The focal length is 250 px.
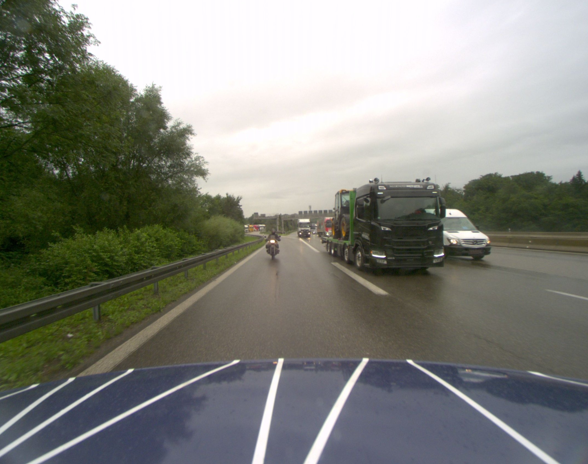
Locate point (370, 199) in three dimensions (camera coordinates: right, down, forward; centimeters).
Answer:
(253, -107, 845)

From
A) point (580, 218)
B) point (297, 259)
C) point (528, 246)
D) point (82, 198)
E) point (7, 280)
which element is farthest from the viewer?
point (580, 218)

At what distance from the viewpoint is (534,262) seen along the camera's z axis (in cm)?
1212

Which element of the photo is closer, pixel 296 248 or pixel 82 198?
pixel 82 198

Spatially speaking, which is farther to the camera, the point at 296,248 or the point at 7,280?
the point at 296,248

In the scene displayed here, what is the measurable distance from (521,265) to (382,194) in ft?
24.5

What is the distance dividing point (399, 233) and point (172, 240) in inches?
587

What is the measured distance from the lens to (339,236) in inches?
583

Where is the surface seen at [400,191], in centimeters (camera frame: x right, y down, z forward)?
(350, -132, 847)

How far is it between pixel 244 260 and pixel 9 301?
9752 mm

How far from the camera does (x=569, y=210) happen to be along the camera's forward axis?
79284 millimetres

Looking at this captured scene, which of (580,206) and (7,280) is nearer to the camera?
(7,280)

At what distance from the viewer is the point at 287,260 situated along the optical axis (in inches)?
550

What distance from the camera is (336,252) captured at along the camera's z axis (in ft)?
44.0

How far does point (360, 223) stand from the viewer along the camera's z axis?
892 centimetres

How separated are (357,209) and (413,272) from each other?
2.72m

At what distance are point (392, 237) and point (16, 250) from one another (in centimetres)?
3620

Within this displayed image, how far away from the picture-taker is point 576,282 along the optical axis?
7616 millimetres

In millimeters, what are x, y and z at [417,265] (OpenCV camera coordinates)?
(4019, 1105, 8399)

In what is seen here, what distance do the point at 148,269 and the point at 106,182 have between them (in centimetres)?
856

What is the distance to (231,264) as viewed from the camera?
12483 millimetres

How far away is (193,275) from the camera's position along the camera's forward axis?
9.33 meters

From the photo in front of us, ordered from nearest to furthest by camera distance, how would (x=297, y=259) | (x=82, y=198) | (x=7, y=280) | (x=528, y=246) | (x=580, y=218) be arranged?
(x=7, y=280)
(x=297, y=259)
(x=82, y=198)
(x=528, y=246)
(x=580, y=218)
